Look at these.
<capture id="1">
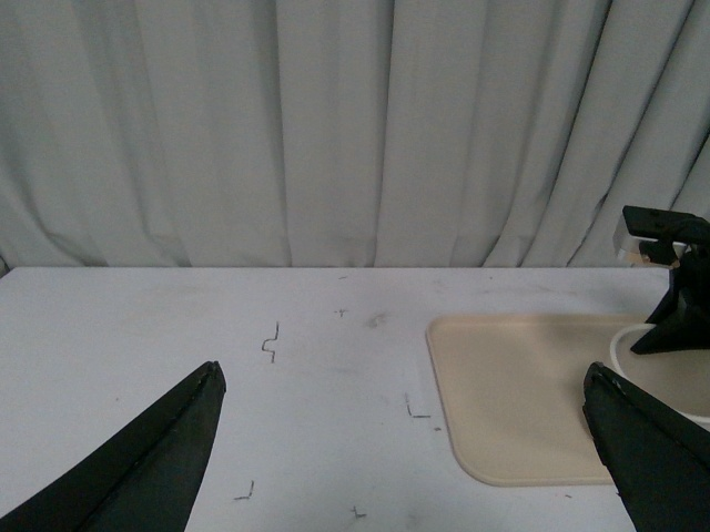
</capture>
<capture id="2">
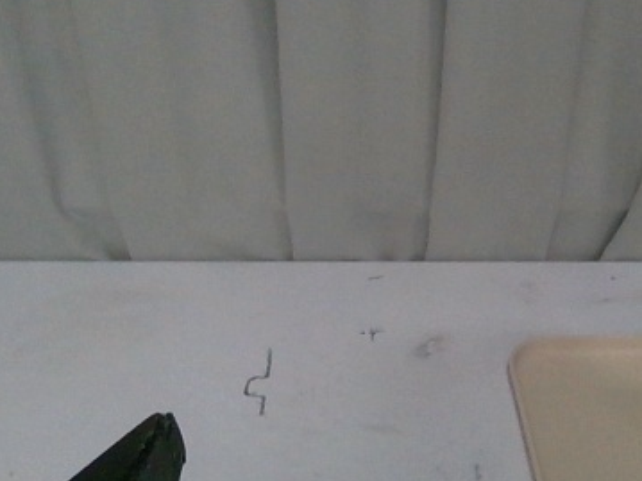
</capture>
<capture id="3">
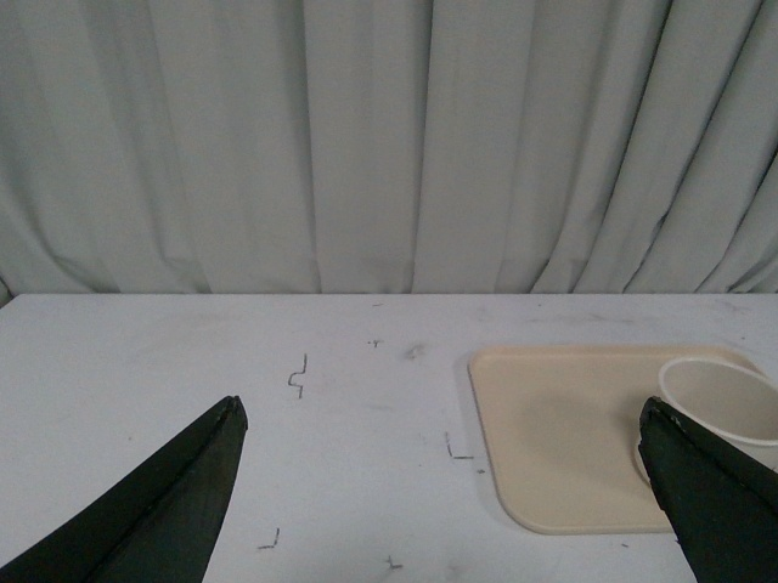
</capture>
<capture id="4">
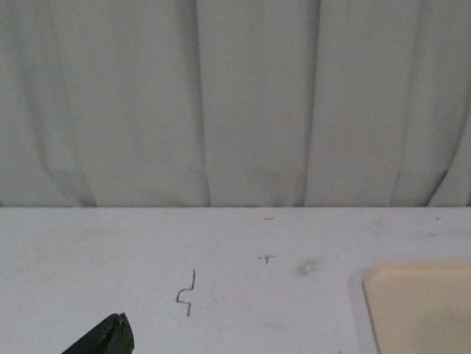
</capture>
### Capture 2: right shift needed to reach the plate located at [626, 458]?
yes

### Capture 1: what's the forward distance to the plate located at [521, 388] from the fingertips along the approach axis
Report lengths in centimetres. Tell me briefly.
Looks like 24.6 centimeters.

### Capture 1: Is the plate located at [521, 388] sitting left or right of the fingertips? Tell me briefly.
Right.

